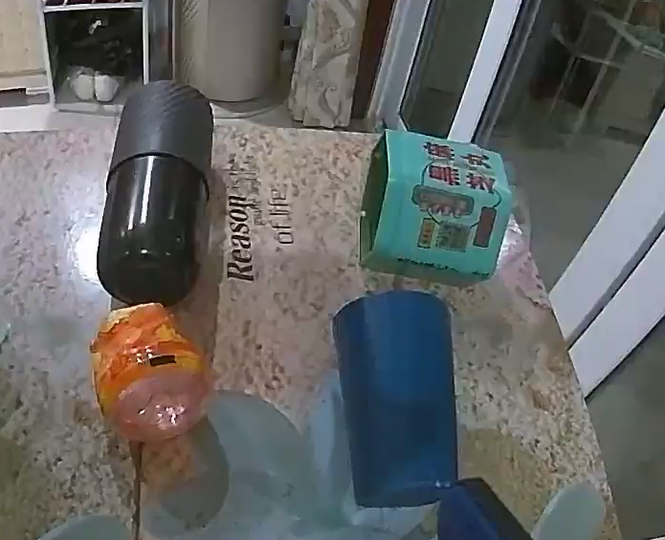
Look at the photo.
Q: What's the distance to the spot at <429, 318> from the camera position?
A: 34.9 cm
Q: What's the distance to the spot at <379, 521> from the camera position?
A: 33.6 cm
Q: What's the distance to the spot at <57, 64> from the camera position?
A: 165.8 cm
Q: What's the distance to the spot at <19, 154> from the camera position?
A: 47.3 cm
